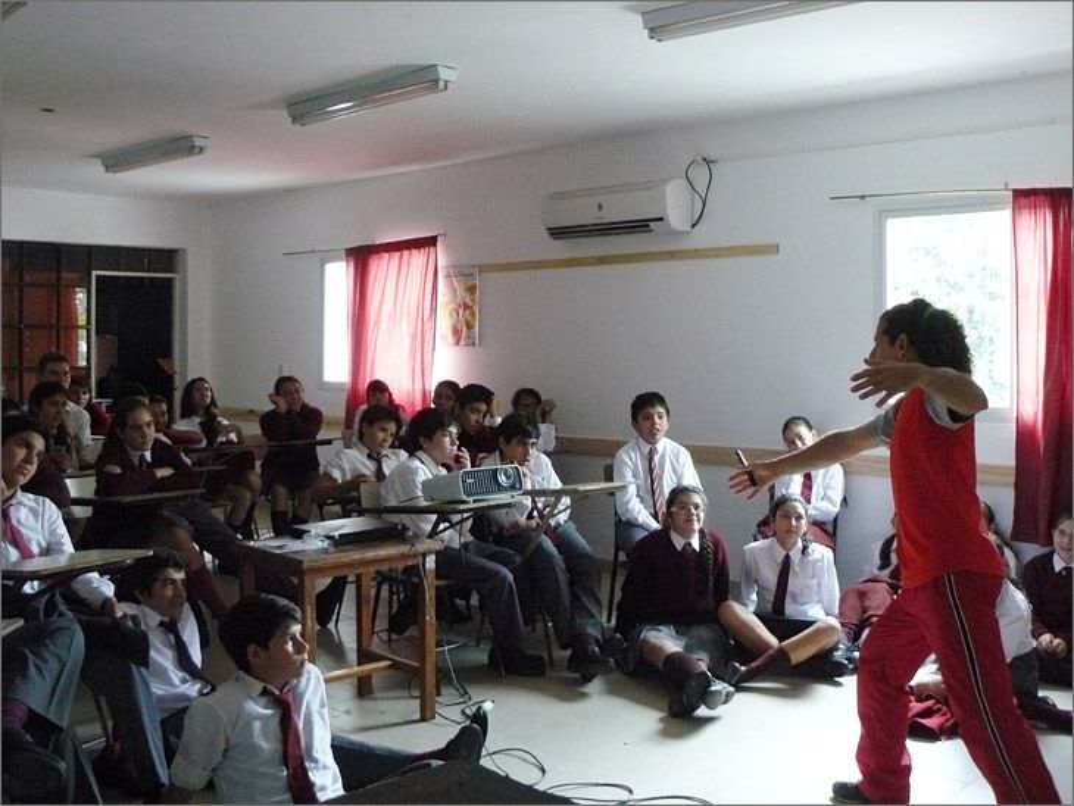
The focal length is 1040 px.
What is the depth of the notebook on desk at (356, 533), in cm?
336.3
